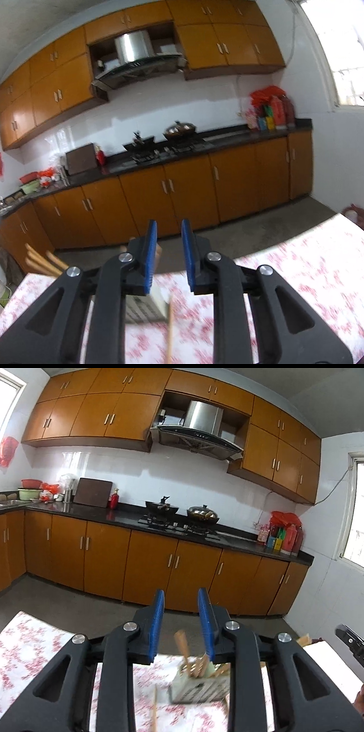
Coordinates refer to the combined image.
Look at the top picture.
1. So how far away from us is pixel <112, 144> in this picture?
Approx. 1.80 m
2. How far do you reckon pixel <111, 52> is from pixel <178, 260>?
Approx. 2.28 m
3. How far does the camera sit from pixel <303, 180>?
Approx. 1.49 m
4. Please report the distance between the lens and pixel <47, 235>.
Approx. 1.46 m
